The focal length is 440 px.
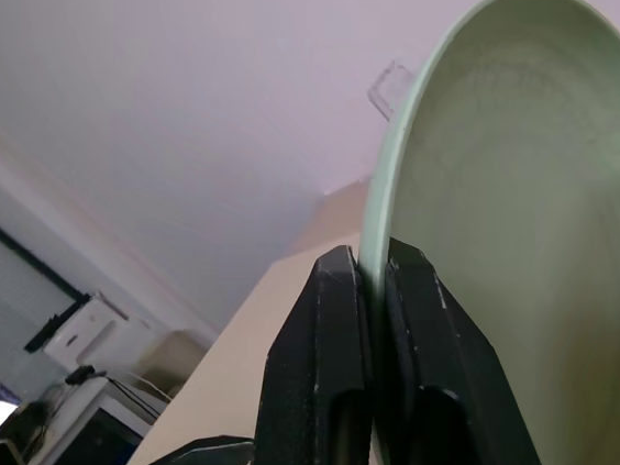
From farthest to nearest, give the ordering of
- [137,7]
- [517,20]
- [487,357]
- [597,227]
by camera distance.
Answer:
[137,7] → [597,227] → [517,20] → [487,357]

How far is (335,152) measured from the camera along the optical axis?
0.835 m

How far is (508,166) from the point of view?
14.7 centimetres

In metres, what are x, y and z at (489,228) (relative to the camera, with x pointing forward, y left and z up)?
(0.141, -0.059, 0.001)

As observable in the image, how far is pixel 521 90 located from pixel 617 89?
0.176 ft

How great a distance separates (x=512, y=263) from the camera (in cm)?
14.7

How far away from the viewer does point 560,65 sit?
15.1cm

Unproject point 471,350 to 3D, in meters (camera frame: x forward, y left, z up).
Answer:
(0.064, -0.024, -0.018)

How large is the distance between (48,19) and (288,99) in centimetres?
56.6

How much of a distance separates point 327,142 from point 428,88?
72.9 cm

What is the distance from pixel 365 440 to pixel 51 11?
111.6cm

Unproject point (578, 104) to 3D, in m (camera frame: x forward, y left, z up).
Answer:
(0.163, -0.104, 0.049)

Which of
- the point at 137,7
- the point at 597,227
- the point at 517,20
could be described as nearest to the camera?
the point at 517,20

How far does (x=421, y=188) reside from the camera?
118 millimetres

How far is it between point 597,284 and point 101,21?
0.983 metres

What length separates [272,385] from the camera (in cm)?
6.2

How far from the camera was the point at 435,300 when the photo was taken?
0.069 m

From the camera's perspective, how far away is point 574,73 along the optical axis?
15.7cm

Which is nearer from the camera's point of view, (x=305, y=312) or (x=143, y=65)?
(x=305, y=312)

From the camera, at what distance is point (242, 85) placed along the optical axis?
2.714ft

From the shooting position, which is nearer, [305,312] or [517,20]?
[305,312]

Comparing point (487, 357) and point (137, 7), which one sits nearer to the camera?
point (487, 357)

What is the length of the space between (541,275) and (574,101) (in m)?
0.068
